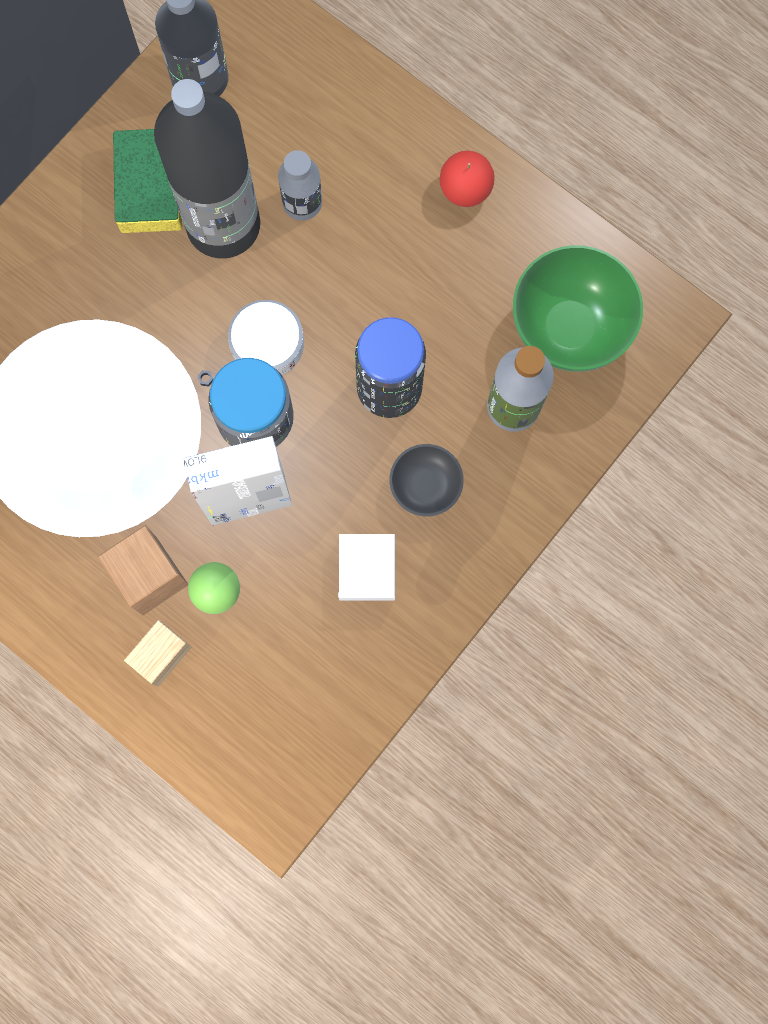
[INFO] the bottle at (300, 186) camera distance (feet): 5.0
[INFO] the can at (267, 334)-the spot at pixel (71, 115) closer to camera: can at (267, 334)
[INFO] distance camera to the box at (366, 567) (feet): 5.0
